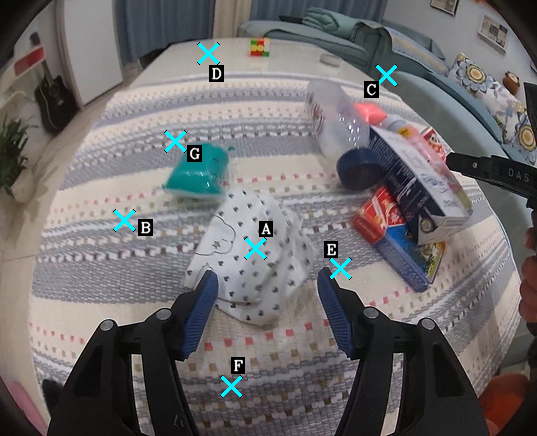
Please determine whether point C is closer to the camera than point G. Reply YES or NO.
NO

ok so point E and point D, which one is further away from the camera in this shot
point D

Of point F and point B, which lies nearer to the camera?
point F

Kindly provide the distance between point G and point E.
20.5 centimetres

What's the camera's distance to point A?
13.5 centimetres

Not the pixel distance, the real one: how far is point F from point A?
9.2 centimetres

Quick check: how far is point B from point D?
59.1 centimetres

